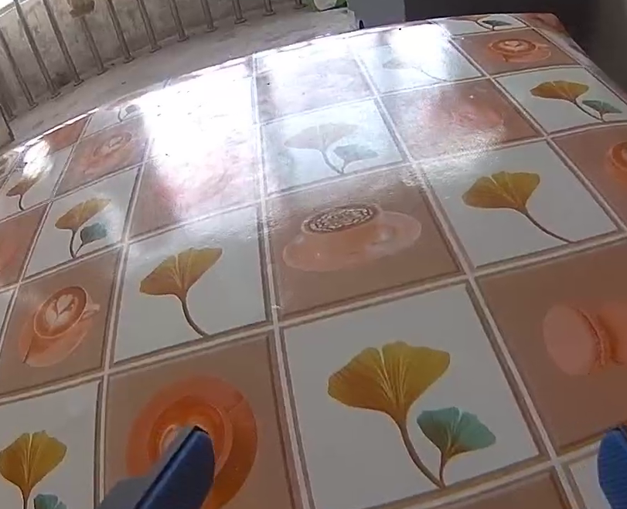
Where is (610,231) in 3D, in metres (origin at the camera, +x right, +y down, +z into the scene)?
(0.163, -0.016, 0.227)

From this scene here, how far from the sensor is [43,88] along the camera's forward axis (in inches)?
86.48

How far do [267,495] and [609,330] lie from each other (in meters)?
0.168

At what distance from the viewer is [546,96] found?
33.1 cm

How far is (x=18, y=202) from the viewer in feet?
1.315

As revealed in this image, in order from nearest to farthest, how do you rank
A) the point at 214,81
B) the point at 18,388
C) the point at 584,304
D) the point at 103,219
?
the point at 584,304
the point at 18,388
the point at 103,219
the point at 214,81

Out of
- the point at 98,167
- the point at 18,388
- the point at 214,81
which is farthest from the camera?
the point at 214,81

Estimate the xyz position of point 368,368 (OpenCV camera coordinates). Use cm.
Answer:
(2.3, 5.0, 20.3)

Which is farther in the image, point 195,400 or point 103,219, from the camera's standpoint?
point 103,219

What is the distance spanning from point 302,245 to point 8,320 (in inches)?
8.63

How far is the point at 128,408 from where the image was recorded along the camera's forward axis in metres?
0.216

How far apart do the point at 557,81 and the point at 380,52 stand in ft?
0.566

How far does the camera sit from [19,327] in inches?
10.91

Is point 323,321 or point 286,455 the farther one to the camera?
point 323,321

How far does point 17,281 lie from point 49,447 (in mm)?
157

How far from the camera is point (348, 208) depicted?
0.919 feet

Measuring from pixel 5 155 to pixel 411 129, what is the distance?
50.2 centimetres

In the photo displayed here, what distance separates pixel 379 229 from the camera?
10.31 inches

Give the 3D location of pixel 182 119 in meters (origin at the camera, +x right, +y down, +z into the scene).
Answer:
(-0.125, -0.125, 0.419)

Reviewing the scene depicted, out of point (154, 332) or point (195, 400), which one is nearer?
point (195, 400)

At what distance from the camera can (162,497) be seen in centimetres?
8.3

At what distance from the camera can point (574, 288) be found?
8.14 inches

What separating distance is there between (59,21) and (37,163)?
215.0cm
